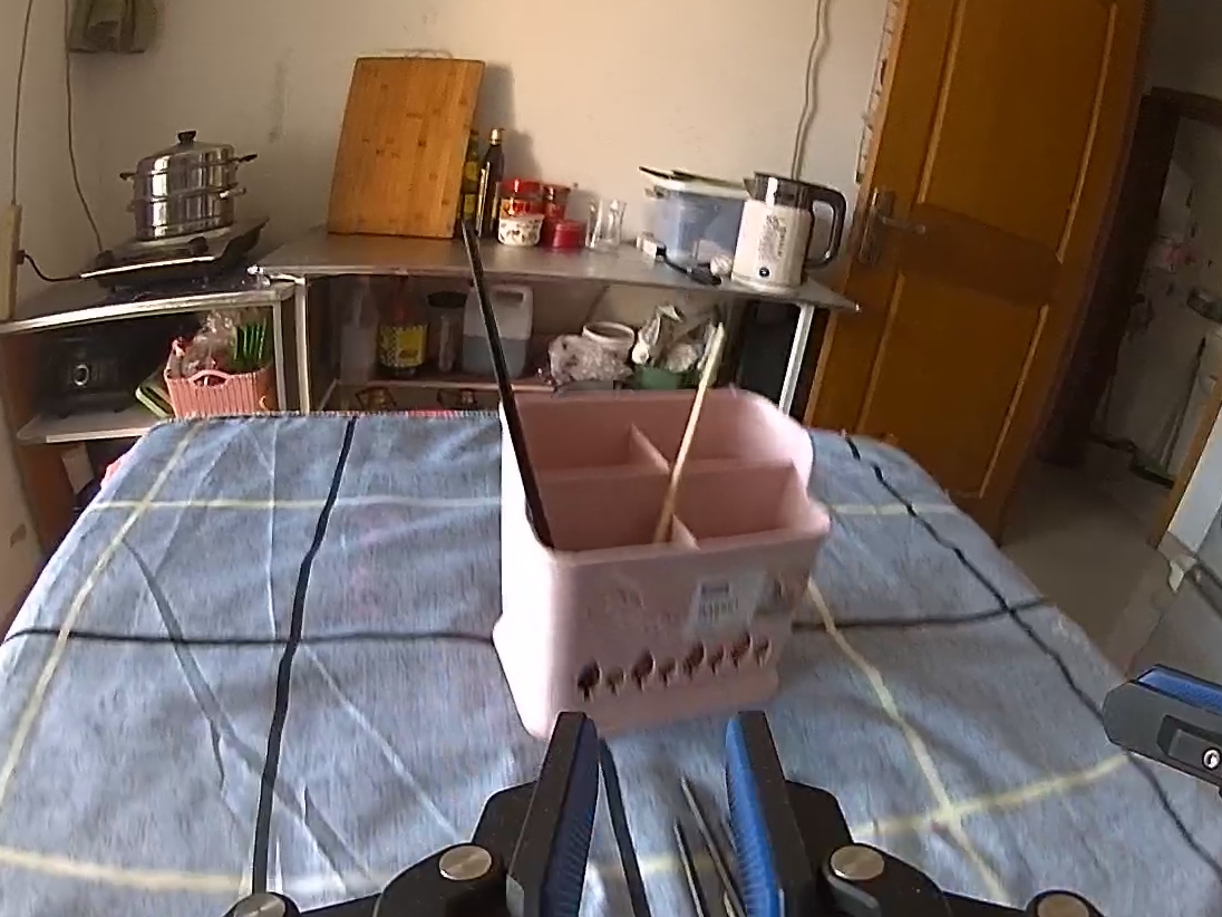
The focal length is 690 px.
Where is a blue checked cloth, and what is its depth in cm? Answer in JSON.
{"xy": [231, 689], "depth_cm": 30.4}
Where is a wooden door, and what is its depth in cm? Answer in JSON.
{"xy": [989, 165], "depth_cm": 131.1}
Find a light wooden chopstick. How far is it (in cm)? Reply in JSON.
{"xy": [687, 442], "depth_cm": 32.0}
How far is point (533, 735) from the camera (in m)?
0.327
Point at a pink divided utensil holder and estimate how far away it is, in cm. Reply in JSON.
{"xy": [666, 556], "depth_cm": 29.0}
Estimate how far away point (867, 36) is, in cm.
138.2
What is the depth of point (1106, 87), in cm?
120.8
